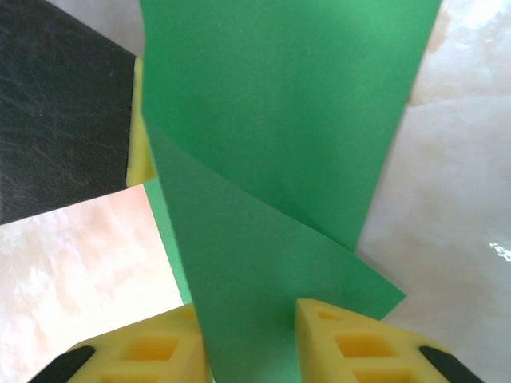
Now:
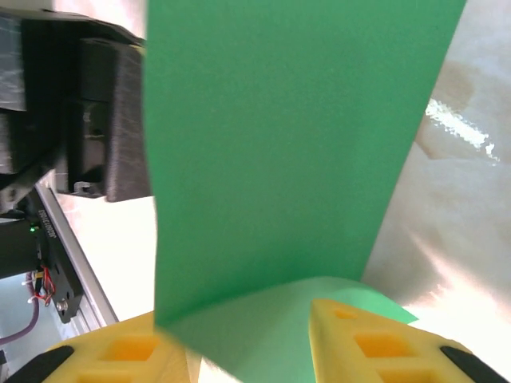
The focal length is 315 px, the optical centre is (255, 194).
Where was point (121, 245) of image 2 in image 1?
[16, 297]
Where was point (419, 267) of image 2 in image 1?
[418, 243]
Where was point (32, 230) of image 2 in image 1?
out of view
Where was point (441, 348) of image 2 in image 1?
on the gripper
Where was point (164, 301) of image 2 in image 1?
moved
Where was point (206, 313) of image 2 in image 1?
moved
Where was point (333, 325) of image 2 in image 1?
on the gripper
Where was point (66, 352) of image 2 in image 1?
on the gripper
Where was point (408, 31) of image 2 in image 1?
out of view
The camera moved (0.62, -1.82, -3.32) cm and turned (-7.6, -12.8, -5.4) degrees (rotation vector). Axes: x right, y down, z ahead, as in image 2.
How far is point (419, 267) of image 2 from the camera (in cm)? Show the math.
Same point in image 1: (418, 243)
Lens distortion: small
With the camera's turn undone = (418, 243) rotated by (7.6, 12.8, 5.4) degrees = (512, 226)
Disparity in x = 512 - 419 = 93 px
Pixels from centre = 512 - 255 = 257 px
Depth = (focal length * move right - pixels from centre * move ahead) / disparity = (315 * 0.62 - 257 * (-3.32)) / 93 = (195.3 - (-853.24)) / 93 = 1048.54 / 93 = 11.3 cm
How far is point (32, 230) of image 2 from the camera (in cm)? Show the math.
Same point in image 1: out of view, so can't triangulate
Estimated depth ~ 34.7 cm
